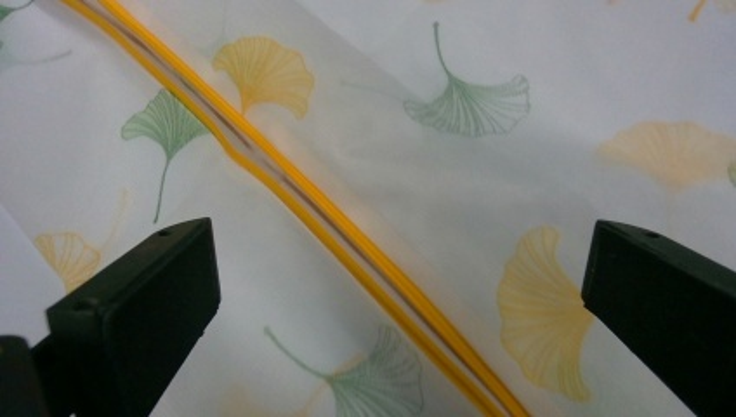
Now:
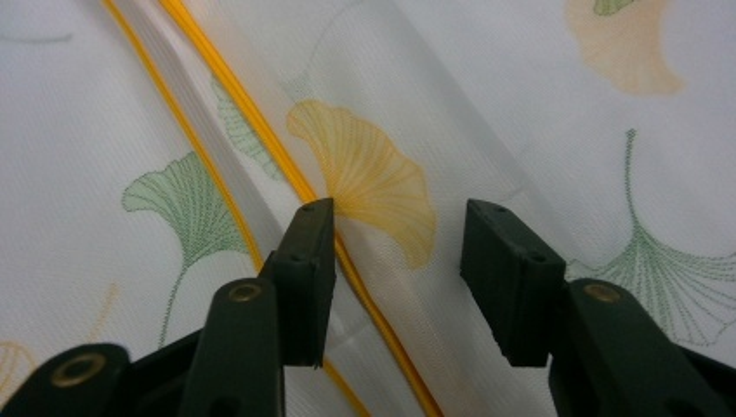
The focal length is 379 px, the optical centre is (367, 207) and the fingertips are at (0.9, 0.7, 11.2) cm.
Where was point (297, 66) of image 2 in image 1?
[214, 35]
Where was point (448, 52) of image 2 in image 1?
out of view
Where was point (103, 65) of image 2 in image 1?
[95, 60]
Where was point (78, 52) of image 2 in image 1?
[78, 58]
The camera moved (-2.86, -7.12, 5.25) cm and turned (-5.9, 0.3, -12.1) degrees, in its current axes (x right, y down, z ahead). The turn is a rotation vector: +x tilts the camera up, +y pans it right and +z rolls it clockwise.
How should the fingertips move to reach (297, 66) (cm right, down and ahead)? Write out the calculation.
Same point in image 1: (214, 35)
Lens distortion: small
Corrected for the turn = (214, 35) rotated by (5.9, -0.3, 12.1) degrees = (249, -46)
Shift in y = -46 − 66 = -112 px
Pixels from centre = -46 − 207 = -253 px
Depth = (focal length × move down − pixels from centre × move ahead) / shift = (379 × (-7.12) − (-253) × 5.25) / (-112) = (-2698.48 − (-1328.25)) / (-112) = -1370.23 / (-112) = 12.2 cm
Right of the camera = (x − centre x) × depth / focal length = (297 − 367) × 12.2 / 379 = -2.3 cm
Down from the camera = (y − centre y) × depth / focal length = (66 − 207) × 12.2 / 379 = -4.5 cm
Offset = (right, down, depth) − fingertips = (-2.3, -4.5, 12.2) − (0.9, 0.7, 11.2) = (-3.2, -5.2, 1.0) cm
Between the fingers? no
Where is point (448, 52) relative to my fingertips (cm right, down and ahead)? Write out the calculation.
Same point in image 1: out of view, so can't triangulate
Depth by eye ≈ 11.8 cm
Right of the camera = (x − centre x) × depth / focal length = (448 − 367) × 11.8 / 379 = 2.5 cm
Down from the camera = (y − centre y) × depth / focal length = (52 − 207) × 11.8 / 379 = -4.8 cm
Offset = (right, down, depth) − fingertips = (2.5, -4.8, 11.8) − (0.9, 0.7, 11.2) = (1.6, -5.5, 0.6) cm
Between the fingers? no
